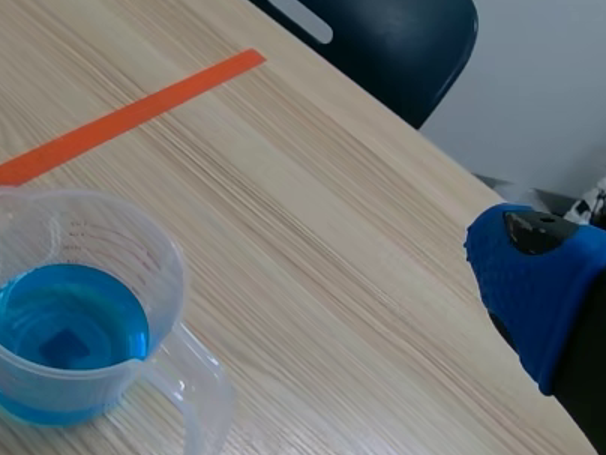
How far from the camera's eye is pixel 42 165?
1.229ft

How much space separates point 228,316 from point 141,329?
7.1 centimetres

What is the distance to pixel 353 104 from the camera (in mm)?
554

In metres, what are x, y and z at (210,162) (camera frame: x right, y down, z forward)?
(-0.069, -0.048, 0.436)

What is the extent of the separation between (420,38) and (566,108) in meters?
1.028

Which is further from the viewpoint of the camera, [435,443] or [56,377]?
[435,443]

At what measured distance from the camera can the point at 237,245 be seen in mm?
400

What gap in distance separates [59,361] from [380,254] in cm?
24.3

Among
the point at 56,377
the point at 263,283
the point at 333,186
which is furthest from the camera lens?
the point at 333,186

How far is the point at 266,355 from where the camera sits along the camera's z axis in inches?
14.13

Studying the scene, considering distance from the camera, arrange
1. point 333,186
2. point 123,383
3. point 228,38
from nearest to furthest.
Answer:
point 123,383 < point 333,186 < point 228,38

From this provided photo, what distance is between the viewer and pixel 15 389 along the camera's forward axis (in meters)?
0.246

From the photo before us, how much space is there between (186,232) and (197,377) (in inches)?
6.29

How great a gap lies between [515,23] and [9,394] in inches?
52.24

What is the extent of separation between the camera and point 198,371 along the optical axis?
0.804ft

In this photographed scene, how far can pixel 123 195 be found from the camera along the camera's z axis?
0.387 meters

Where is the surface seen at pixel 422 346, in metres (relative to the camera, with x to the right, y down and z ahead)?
(0.082, 0.082, 0.412)

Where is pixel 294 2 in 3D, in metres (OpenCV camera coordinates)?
(-0.011, -0.298, 0.767)

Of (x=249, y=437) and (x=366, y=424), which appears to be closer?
(x=249, y=437)

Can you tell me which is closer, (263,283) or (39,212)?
(39,212)

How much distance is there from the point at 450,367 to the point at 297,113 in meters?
0.246

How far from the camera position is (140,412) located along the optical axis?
30.8 cm

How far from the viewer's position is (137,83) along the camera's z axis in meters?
0.456
